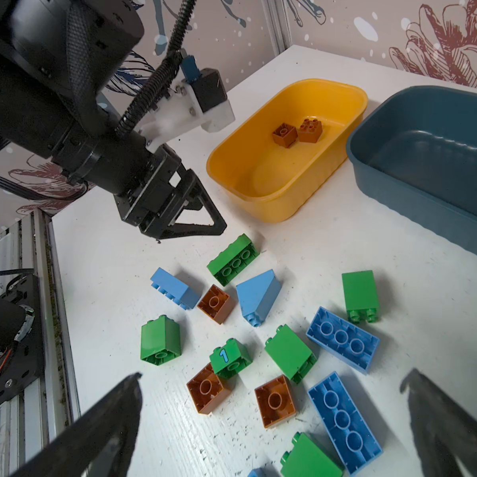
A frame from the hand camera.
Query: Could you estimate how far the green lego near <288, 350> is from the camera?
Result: 259 mm
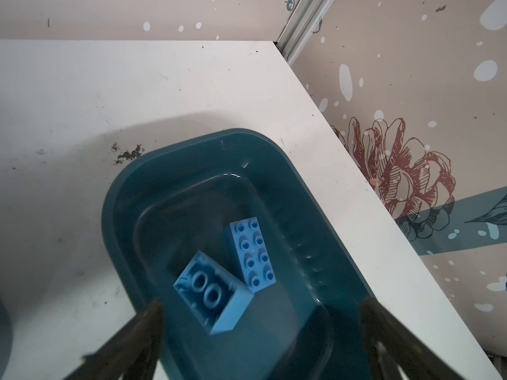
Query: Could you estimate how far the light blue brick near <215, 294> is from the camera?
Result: 157 mm
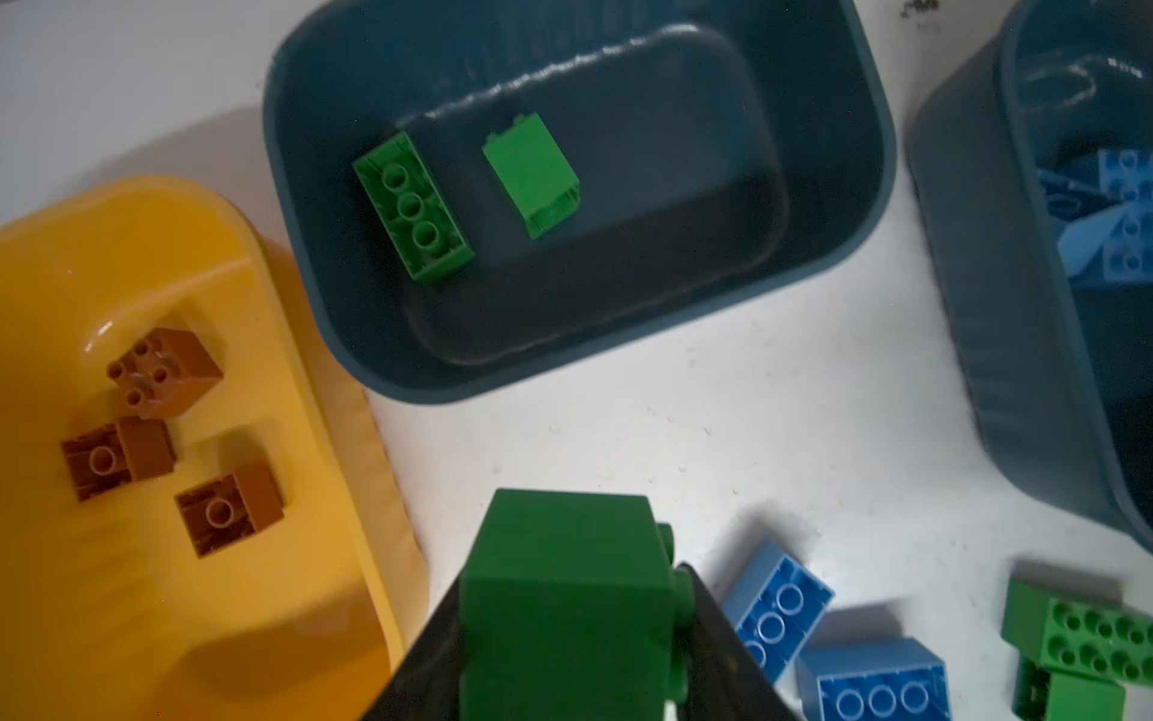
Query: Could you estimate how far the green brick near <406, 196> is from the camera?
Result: 205 mm
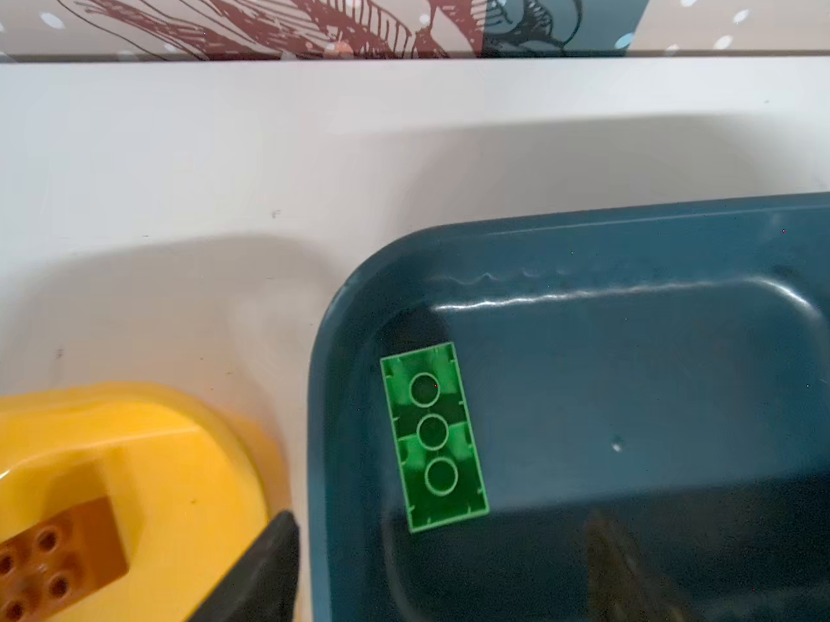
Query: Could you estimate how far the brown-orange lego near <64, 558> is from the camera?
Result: 165 mm
